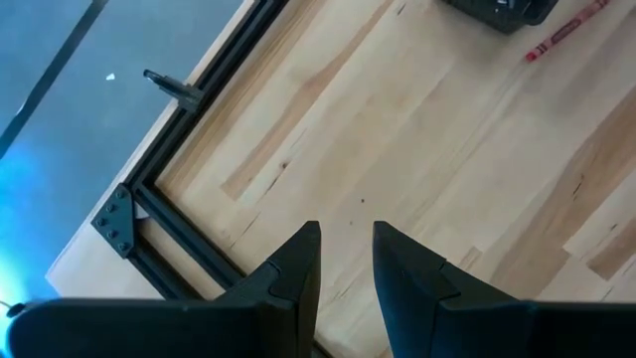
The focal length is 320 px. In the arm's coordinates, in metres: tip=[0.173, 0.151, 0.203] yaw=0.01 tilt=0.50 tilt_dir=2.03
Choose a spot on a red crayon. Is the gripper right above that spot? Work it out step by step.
Red crayon: at (547, 43)
Where the gripper would land: (382, 222)
Offset right in the picture: about 0.154 m
Offset up in the picture: about 0.163 m
Picture right, in the arm's axes = (cos(yaw), sin(yaw)) = (cos(0.01), sin(0.01)) = (1.000, 0.010)
Picture up, in the arm's axes = (-sin(yaw), cos(yaw)) = (-0.010, 1.000)
Move = offset right * picture right + offset up * picture up = 0.154 * (1.000, 0.010) + 0.163 * (-0.010, 1.000) = (0.152, 0.165) m
Goal = tip + move = (0.173, 0.151) + (0.152, 0.165) = (0.325, 0.316) m
Length of the move = sqrt(0.152^2 + 0.165^2) = 0.224 m
Lined up (within 0.02 m)? 0.224 >= 0.02, so no
